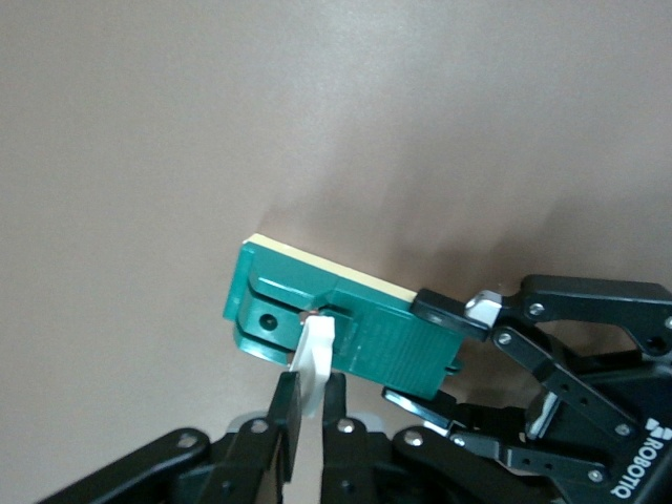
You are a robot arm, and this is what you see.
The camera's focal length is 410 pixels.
<question>For this image, determine the depth of the white handle seen at (312, 353). Use millimetres.</question>
<answer>162 mm</answer>
<question>How far away from the viewer does the surface at (65, 248) sit, in millimetres?</question>
<answer>243 mm</answer>
<question>Distance, the surface at (239, 208) to the surface at (418, 190), in millimetres?</question>
<answer>95 mm</answer>
<question>Of the surface at (460, 391) and the surface at (279, 297), which one is farther from the camera?</question>
<answer>the surface at (460, 391)</answer>
<question>Compare the depth of the surface at (239, 208) and the surface at (416, 441); which is closer to the camera?</question>
<answer>the surface at (416, 441)</answer>
<question>How far into the scene is the surface at (476, 302), counting from the camera, in millimetres?</question>
<answer>186 mm</answer>
<question>the depth at the surface at (418, 190), in millimetres?</question>
<answer>203 mm</answer>
